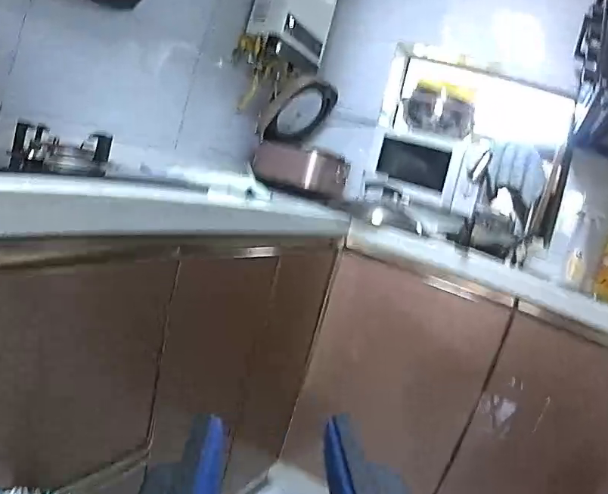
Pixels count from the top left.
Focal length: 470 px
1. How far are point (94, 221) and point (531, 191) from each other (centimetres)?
125.4 cm
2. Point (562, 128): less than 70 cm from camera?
No
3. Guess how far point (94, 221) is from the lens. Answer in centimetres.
44.5 cm
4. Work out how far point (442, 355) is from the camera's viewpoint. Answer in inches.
41.2 in
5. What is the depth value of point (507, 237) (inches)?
55.0 in
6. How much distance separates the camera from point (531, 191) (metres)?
1.296 m
